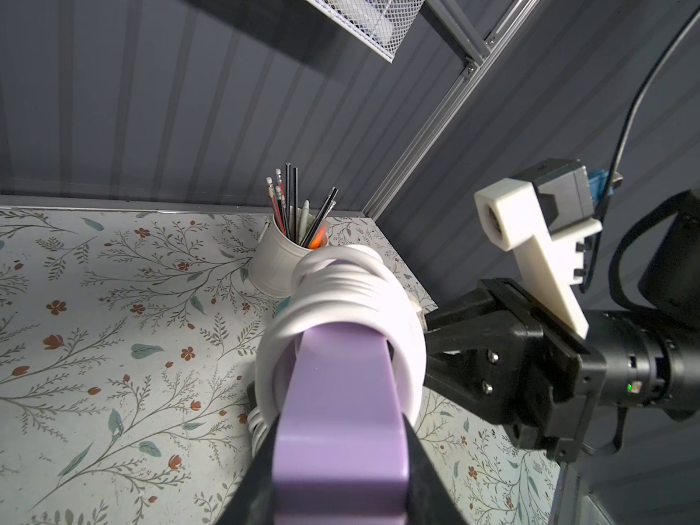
Q1. Compare the depth of the spot at (352, 341) and the pencil cup located at (281, 262); which is closer to the camera? Tell me briefly.
A1. The closer one is the spot at (352, 341).

Q2. Compare the depth of the spot at (5, 40) and the spot at (495, 305); which is closer to the camera? Tell me briefly.
A2. The closer one is the spot at (495, 305).

Q3. Compare the depth of the spot at (617, 386) and the spot at (355, 446); which is closer to the camera? Tell me briefly.
A3. The closer one is the spot at (355, 446).

